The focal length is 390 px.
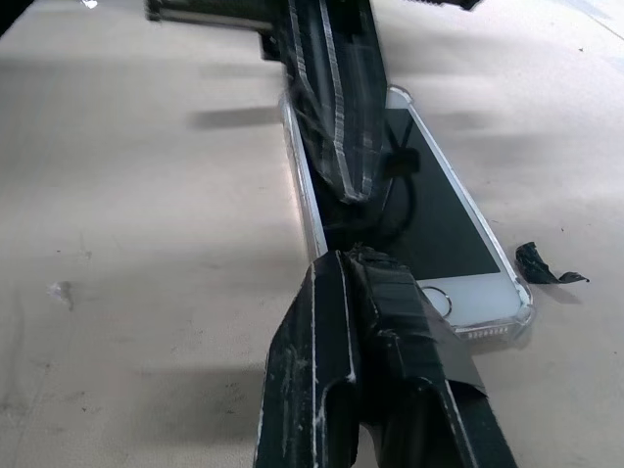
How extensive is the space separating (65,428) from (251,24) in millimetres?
127

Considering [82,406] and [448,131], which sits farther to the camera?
[448,131]

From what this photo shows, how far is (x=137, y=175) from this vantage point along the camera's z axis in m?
0.124

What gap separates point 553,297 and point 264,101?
4.63 inches

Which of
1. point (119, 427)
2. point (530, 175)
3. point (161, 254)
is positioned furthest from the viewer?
point (530, 175)

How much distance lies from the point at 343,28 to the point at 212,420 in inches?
3.95

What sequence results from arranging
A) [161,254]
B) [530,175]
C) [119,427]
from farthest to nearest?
1. [530,175]
2. [161,254]
3. [119,427]

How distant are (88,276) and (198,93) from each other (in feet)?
0.286

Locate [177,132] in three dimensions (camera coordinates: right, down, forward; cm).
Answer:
(-4.8, -3.6, 13.8)

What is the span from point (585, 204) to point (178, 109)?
0.483 ft

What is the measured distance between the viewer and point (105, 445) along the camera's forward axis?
2.90 inches

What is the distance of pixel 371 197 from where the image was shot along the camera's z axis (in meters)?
0.108

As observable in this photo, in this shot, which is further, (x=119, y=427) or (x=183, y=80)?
(x=183, y=80)

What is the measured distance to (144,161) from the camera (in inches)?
5.04

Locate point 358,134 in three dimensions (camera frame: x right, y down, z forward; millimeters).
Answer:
(12, -27, 103)

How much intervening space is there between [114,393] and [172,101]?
0.110 m

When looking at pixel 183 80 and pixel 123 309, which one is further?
pixel 183 80

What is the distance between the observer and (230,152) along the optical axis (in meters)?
0.131

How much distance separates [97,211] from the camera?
0.370 feet

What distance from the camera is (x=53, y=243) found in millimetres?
105

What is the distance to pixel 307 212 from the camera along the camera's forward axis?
4.33 inches

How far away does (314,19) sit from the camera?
0.104 metres

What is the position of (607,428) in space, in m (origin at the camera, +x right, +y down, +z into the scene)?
(0.062, 0.041, 0.081)
